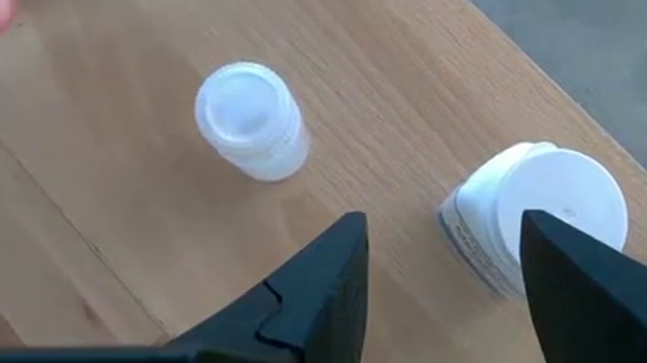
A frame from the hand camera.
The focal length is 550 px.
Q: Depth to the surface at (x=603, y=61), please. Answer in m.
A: Approximately 1.230 meters.
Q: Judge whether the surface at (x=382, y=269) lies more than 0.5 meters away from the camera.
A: No.
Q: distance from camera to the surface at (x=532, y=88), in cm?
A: Approximately 24.0 centimeters.
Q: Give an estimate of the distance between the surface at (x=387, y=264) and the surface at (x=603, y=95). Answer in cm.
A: Approximately 119.9 centimeters.
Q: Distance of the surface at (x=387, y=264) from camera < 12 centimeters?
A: No.
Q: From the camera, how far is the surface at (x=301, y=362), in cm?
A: Approximately 5.9 centimeters.
